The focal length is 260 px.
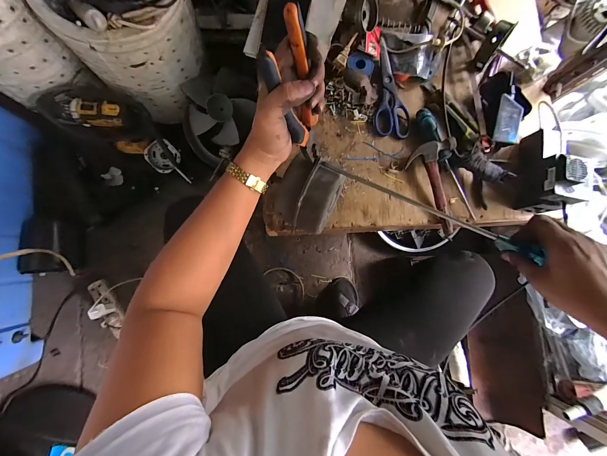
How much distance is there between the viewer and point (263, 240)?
0.838 metres

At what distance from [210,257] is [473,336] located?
2.730ft

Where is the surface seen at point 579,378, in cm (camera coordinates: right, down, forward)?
(65.3, 35.5, 60.6)

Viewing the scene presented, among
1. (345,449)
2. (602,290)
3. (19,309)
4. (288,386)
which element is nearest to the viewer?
(345,449)

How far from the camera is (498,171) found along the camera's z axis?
19.72 inches

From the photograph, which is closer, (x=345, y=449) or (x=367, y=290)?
(x=345, y=449)

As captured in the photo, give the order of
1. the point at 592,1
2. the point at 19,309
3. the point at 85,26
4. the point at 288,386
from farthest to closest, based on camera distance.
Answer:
the point at 19,309 > the point at 592,1 > the point at 85,26 > the point at 288,386

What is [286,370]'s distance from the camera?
245 millimetres

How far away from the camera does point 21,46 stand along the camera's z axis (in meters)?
0.521

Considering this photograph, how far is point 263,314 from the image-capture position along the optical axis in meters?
0.575

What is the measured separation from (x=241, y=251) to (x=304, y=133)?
0.334 metres

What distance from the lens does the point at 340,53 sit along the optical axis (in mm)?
499

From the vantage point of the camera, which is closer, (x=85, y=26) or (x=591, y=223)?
(x=85, y=26)

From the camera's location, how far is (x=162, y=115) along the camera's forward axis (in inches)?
28.03

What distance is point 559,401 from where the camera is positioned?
613 millimetres

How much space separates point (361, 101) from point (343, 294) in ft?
1.722

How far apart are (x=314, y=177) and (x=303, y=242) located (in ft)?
1.520

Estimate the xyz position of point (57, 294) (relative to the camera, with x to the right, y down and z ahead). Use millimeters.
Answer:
(-754, 203, 784)

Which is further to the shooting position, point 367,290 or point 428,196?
point 367,290

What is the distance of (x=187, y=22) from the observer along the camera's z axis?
1.825 feet

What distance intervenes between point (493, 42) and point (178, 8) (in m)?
0.633

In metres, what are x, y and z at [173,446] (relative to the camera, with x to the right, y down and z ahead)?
(-0.082, 0.137, 0.161)

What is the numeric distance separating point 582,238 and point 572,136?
44.4cm
